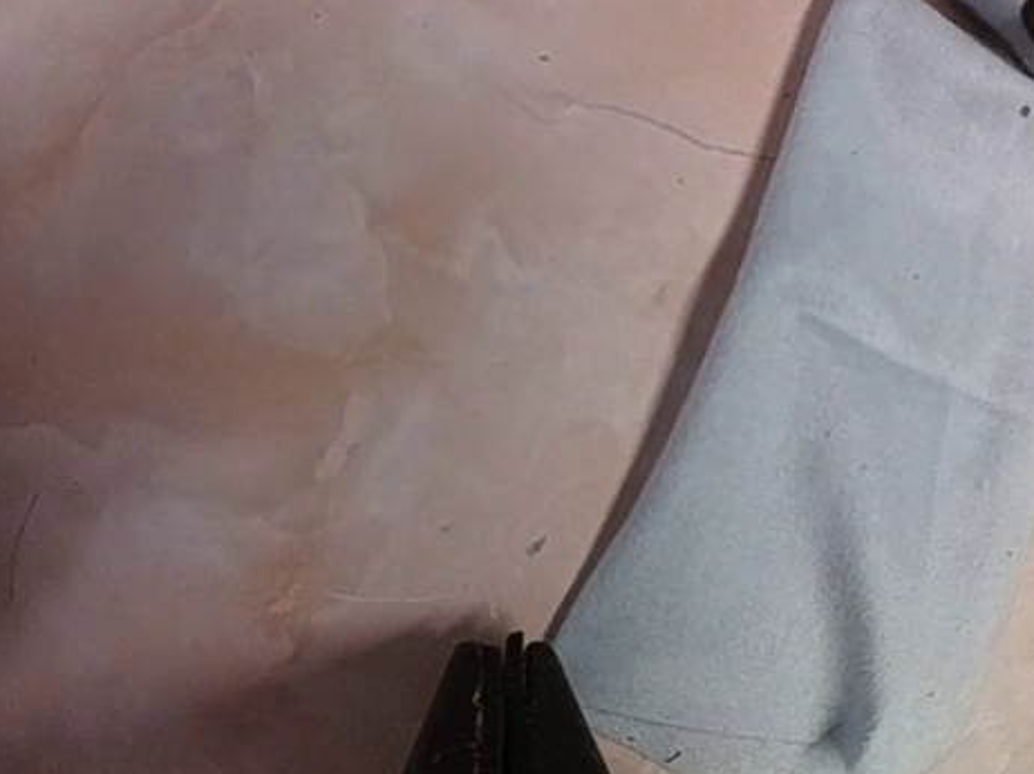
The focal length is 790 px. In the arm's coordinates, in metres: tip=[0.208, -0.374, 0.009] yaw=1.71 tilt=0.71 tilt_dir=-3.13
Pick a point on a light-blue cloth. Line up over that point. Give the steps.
Light-blue cloth: at (786, 625)
Where the gripper would land: (499, 667)
Error right in the image: about 0.041 m
Error up in the image: about 0.002 m
Image right, in the arm's axes = (cos(yaw), sin(yaw)) = (cos(1.71), sin(1.71)) = (-0.139, 0.990)
Image up, in the arm's axes = (-sin(yaw), cos(yaw)) = (-0.990, -0.139)
Move = error right * image right + error up * image up = 0.041 * (-0.139, 0.990) + 0.002 * (-0.990, -0.139) = (-0.008, 0.040) m
New position = tip + move = (0.208, -0.374) + (-0.008, 0.040) = (0.200, -0.334) m
Length of the move = sqrt((-0.008)^2 + 0.040^2) = 0.041 m
Lined up to begin with (within 0.02 m)? 0.041 >= 0.02, so no
